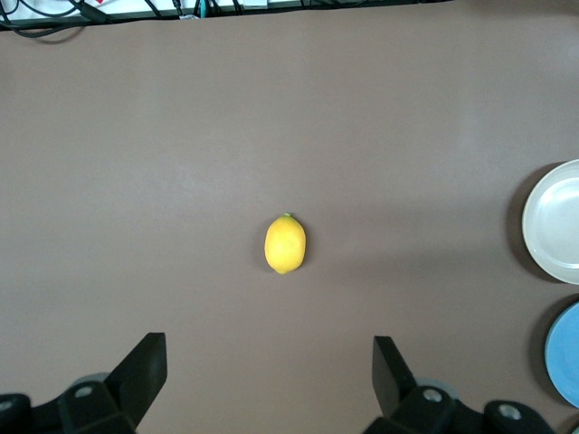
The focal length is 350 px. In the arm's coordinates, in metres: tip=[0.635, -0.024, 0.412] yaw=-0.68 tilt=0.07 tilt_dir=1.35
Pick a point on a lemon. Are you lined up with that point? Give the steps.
Lemon: at (284, 249)
Where the gripper would land: (293, 256)
Gap right in the picture ≈ -0.013 m
Gap up in the picture ≈ 0.011 m
Picture right, in the arm's axes = (cos(yaw), sin(yaw)) = (cos(-0.68), sin(-0.68)) = (0.778, -0.629)
Picture up, in the arm's axes = (-sin(yaw), cos(yaw)) = (0.629, 0.778)
Move = gap right * picture right + gap up * picture up = -0.013 * (0.778, -0.629) + 0.011 * (0.629, 0.778) = (-0.003, 0.017) m
Goal = tip + move = (0.635, -0.024) + (-0.003, 0.017) = (0.632, -0.007) m
Length of the move = sqrt((-0.003)^2 + 0.017^2) = 0.017 m
Lined up (within 0.02 m)? 0.017 < 0.02, so yes
